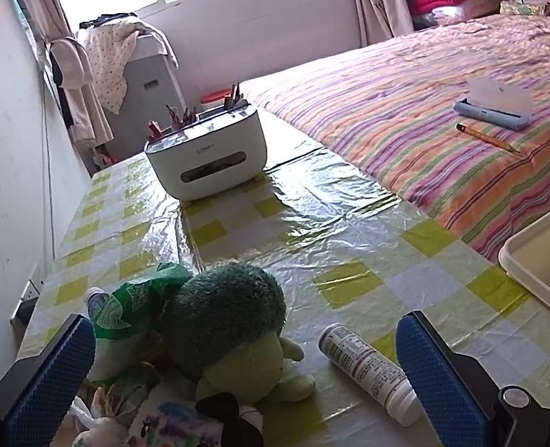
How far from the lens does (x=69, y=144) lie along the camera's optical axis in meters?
1.549

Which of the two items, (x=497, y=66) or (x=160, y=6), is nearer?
(x=497, y=66)

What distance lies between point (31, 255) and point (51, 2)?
1.277 metres

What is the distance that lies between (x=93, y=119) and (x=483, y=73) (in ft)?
5.510

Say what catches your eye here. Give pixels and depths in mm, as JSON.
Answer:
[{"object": "crumpled green-and-white wrapper", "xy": [124, 305], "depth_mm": 222}, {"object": "white organizer box", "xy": [205, 156], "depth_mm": 602}, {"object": "white tube bottle", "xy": [369, 373], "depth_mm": 248}, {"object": "green plush toy", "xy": [236, 323], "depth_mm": 253}, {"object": "checked table", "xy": [304, 243], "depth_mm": 460}]

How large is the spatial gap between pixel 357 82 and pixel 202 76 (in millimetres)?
1927

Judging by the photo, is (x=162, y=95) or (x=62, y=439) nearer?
(x=62, y=439)

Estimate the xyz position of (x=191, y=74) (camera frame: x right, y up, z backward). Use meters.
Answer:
(-0.607, 1.104, -2.635)

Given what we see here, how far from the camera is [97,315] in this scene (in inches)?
8.69

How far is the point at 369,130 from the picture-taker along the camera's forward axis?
708 mm

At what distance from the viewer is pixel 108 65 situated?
187.8 cm

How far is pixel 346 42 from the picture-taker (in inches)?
112.19

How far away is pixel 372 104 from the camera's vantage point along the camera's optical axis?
0.839 m

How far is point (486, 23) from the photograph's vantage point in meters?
1.624

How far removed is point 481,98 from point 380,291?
0.481m

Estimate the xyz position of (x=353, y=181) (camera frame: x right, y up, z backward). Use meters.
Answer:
(0.117, 0.062, -0.559)

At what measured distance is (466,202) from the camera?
453mm

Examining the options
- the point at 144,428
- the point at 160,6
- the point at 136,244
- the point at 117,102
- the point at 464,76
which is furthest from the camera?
the point at 160,6
